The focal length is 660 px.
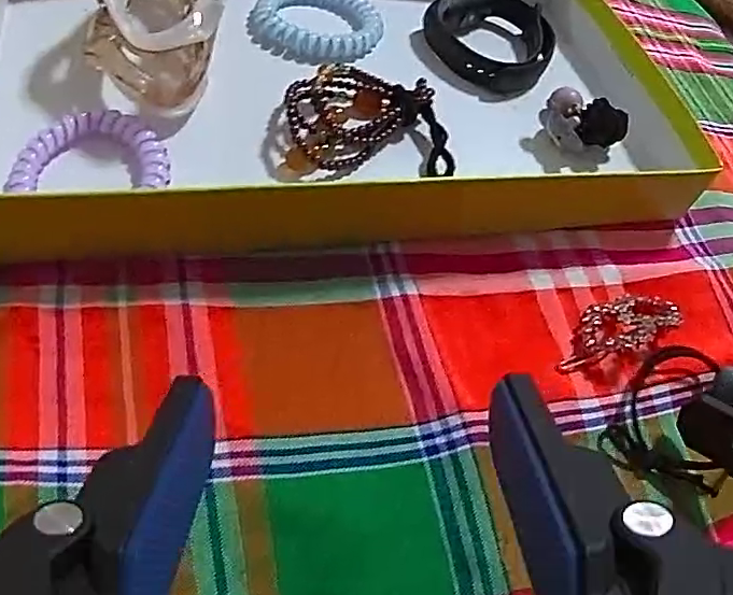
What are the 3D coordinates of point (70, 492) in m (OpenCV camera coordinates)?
(-0.072, 0.050, 0.147)

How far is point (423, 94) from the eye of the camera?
23.7cm

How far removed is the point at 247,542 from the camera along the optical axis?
154 millimetres

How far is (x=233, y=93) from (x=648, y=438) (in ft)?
0.622

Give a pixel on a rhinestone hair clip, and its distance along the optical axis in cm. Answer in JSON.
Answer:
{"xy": [623, 325], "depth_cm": 22.0}

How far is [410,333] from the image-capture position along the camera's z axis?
0.652 feet

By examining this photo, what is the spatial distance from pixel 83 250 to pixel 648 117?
23.8 centimetres

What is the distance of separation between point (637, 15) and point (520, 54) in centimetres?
12.8

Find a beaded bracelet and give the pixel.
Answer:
(349, 121)

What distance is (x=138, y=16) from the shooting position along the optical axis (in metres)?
0.199

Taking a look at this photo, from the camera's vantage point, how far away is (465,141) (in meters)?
0.248

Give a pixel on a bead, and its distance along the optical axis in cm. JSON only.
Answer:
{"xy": [586, 126], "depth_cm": 25.2}

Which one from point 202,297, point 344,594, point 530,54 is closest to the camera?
point 344,594

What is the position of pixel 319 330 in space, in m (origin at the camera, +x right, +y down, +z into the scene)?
(-0.014, 0.010, 0.192)

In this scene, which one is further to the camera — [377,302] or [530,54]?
[530,54]

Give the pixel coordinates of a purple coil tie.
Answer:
[87, 153]

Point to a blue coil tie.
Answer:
(316, 18)

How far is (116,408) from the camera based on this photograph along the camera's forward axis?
0.163m

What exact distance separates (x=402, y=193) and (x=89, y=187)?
0.098 m

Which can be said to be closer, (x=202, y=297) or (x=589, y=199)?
(x=202, y=297)

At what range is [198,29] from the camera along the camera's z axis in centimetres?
19.2

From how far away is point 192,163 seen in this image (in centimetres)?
21.0

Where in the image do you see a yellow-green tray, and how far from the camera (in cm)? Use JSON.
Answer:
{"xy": [316, 223], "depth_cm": 19.2}
